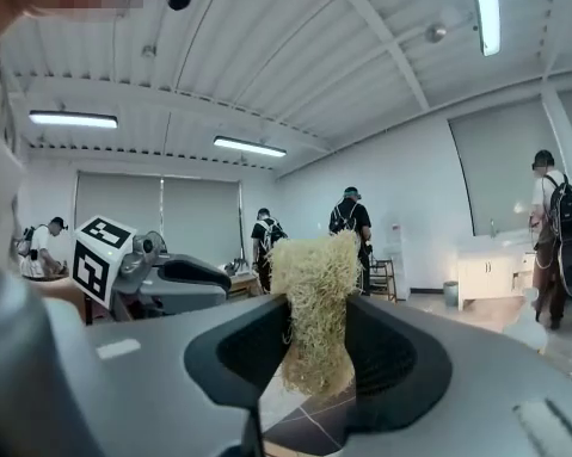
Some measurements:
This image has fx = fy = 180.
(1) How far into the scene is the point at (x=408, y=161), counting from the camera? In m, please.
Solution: 2.142
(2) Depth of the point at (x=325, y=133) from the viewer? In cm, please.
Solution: 276.9
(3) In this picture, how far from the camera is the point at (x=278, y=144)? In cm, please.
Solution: 319.7
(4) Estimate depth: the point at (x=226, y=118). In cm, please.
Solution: 199.2
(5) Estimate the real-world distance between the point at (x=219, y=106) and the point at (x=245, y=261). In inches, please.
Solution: 117.3
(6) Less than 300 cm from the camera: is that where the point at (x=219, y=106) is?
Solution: yes
